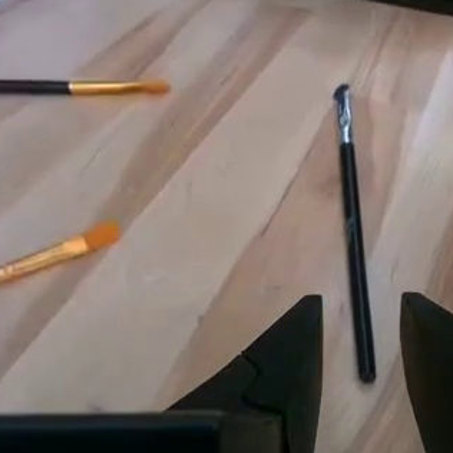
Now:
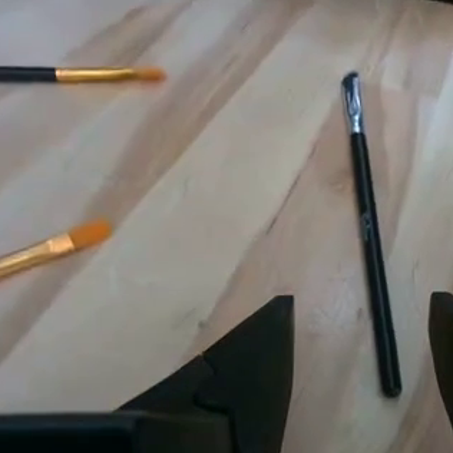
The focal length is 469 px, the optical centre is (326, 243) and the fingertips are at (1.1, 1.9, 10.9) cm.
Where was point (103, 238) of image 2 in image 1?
[114, 240]
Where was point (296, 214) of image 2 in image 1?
[288, 218]
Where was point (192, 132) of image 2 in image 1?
[194, 142]
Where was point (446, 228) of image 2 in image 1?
[424, 233]
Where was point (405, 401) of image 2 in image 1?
[378, 387]
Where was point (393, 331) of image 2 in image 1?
[370, 324]
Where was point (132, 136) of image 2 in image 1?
[139, 146]
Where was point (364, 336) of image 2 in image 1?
[345, 327]
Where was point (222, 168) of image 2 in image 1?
[221, 175]
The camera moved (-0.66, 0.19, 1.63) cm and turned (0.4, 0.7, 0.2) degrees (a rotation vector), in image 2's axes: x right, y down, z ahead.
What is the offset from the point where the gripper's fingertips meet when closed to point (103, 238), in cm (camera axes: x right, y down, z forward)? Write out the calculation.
In image 1: (114, 240)
Lens distortion: small
Without the rotation = (114, 240) rotated by (-0.4, -0.7, -0.2) degrees = (107, 244)
Disparity in y = 244 - 238 = 6 px, too small to triangulate
Depth ≈ 15.1 cm
Right of the camera = (x - centre x) * depth / focal length = (103 - 326) * 15.1 / 469 = -7.2 cm
Down from the camera = (y - centre y) * depth / focal length = (238 - 243) * 15.1 / 469 = -0.2 cm
Offset = (right, down, depth) - fingertips = (-7.2, -0.2, 15.1) - (1.1, 1.9, 10.9) = (-8.3, -2.1, 4.2) cm
If I closed now, would that point be between the fingertips? no
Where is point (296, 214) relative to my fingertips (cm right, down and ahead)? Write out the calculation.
In image 1: (288, 218)
Lens distortion: small
Without the rotation = (288, 218) rotated by (-0.4, -0.7, -0.2) degrees = (282, 221)
Disparity in x = 282 - 296 = -14 px
Pixels from centre = 282 - 326 = -44 px
Depth = (focal length * move right - pixels from centre * move ahead) / disparity = (469 * (-0.66) - (-44) * 1.63) / (-14) = (-309.54 - (-71.72)) / (-14) = -237.82 / (-14) = 17.0 cm
Right of the camera = (x - centre x) * depth / focal length = (296 - 326) * 17.0 / 469 = -1.1 cm
Down from the camera = (y - centre y) * depth / focal length = (214 - 243) * 17.0 / 469 = -1.1 cm
Offset = (right, down, depth) - fingertips = (-1.1, -1.1, 17.0) - (1.1, 1.9, 10.9) = (-2.2, -3.0, 6.1) cm
If I closed now, would that point be between the fingertips? no
